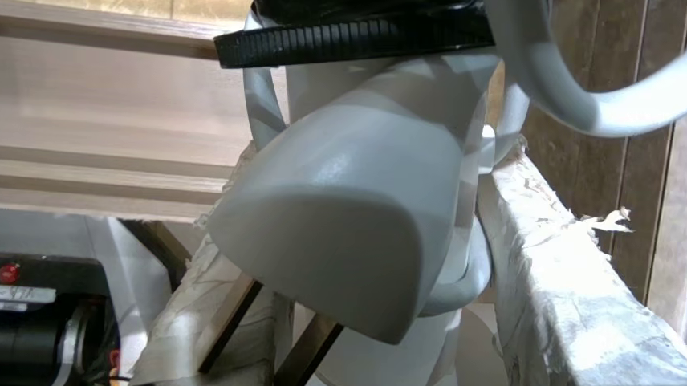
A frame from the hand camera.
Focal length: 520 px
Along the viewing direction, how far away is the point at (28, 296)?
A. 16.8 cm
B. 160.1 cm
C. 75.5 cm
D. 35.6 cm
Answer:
C. 75.5 cm
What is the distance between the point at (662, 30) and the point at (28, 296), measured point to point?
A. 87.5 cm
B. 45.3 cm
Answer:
A. 87.5 cm
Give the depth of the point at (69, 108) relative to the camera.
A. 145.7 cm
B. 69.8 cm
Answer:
B. 69.8 cm
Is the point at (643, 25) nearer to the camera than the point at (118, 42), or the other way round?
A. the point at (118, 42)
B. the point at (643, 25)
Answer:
B. the point at (643, 25)
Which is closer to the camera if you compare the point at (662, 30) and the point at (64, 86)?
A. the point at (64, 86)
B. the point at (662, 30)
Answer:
B. the point at (662, 30)
